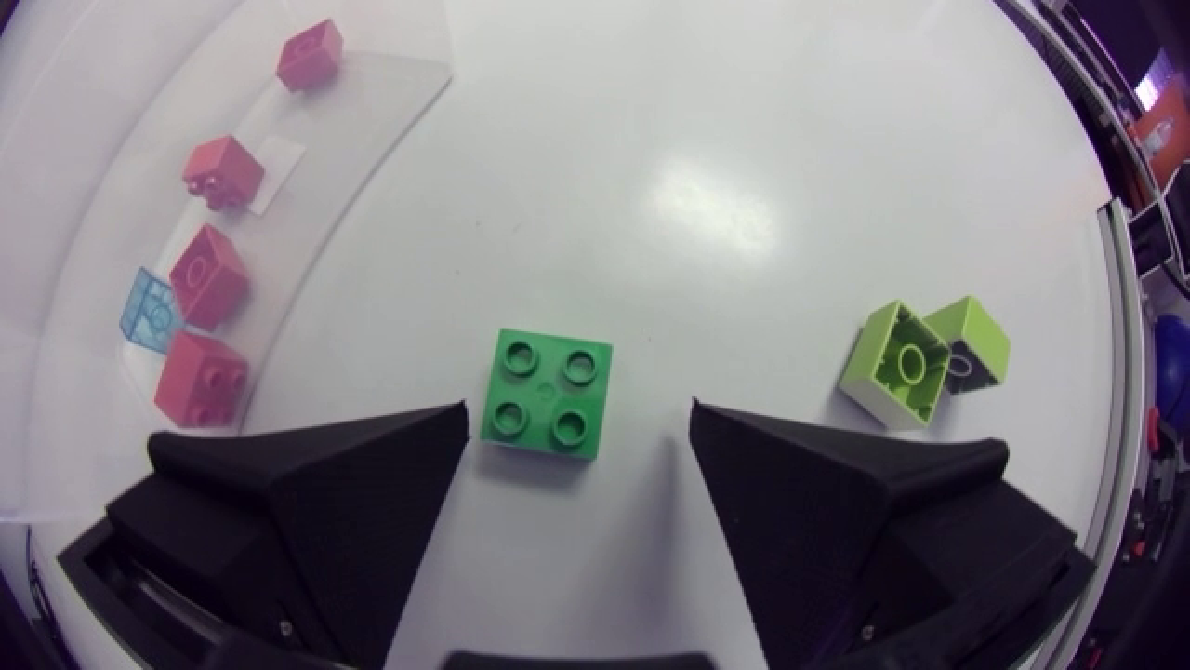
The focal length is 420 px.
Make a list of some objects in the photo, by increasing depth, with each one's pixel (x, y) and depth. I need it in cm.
red toy brick: [307, 60]; 9.1 cm
lime green toy brick: [897, 367]; 10.6 cm
lime green toy brick: [545, 393]; 10.9 cm

